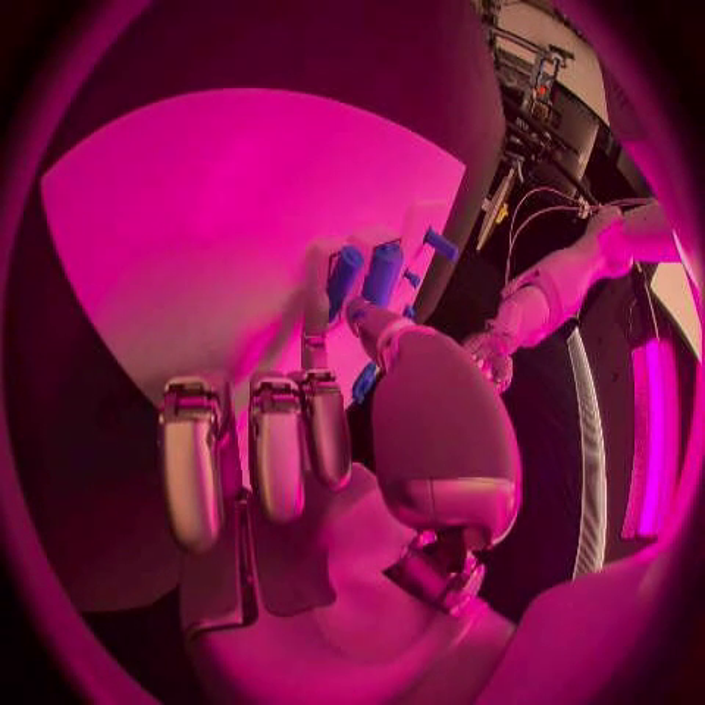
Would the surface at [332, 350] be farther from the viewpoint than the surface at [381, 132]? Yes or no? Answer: yes
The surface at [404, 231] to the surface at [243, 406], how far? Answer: 199 millimetres
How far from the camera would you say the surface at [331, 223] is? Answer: 113 millimetres
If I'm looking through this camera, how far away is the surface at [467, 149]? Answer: 202 millimetres
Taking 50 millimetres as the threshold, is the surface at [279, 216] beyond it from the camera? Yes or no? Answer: yes
